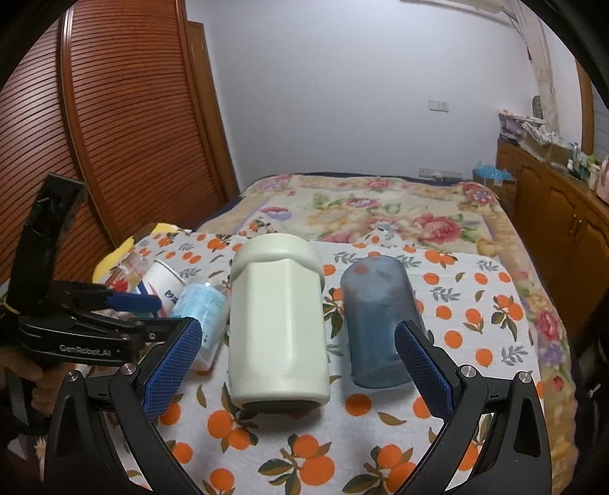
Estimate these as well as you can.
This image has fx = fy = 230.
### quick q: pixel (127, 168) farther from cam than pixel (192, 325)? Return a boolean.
True

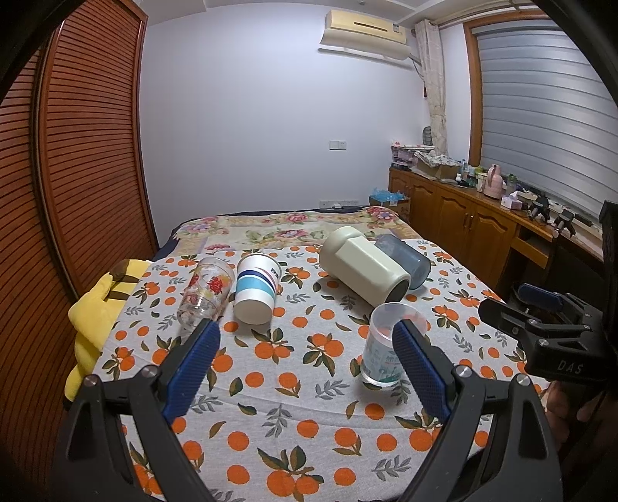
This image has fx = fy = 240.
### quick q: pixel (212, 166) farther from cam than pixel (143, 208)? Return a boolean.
True

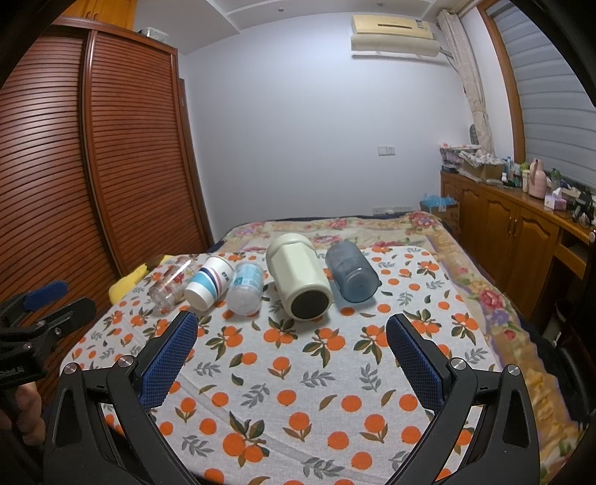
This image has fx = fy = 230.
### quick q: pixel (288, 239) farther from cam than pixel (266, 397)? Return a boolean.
True

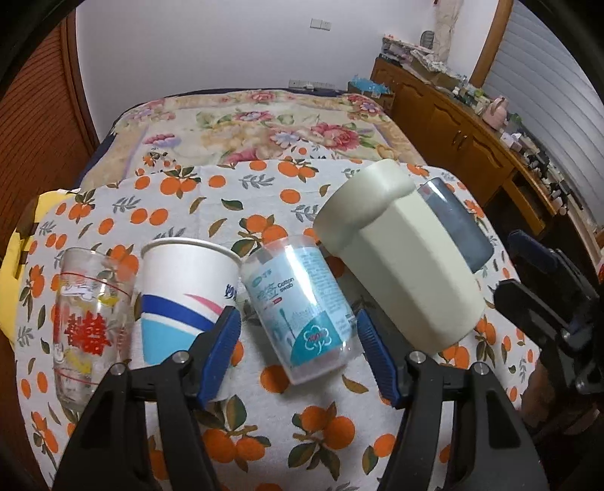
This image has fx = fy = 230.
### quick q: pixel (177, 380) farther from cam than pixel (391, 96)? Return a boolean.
False

